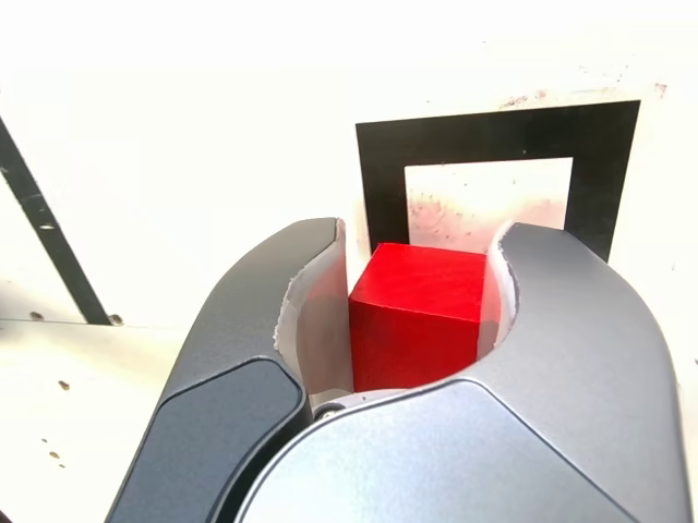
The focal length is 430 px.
closer to camera: the spot at pixel (423,133) or the spot at pixel (214,251)?
the spot at pixel (423,133)

What is the distance between the camera and the spot at pixel (644,269)?
170 mm

Depth estimate for the spot at pixel (320,458), please.
55 mm

Verify: the spot at pixel (84,477) has smaller depth from the camera than the spot at pixel (668,120). Answer yes or no.
no

depth from camera for the spot at pixel (665,222)
159 mm

Please determine how far apart the spot at pixel (214,251) and the spot at pixel (320,458) are.
175 mm

How far is the spot at pixel (84,477) located from the spot at pixel (423,133)?
434 mm

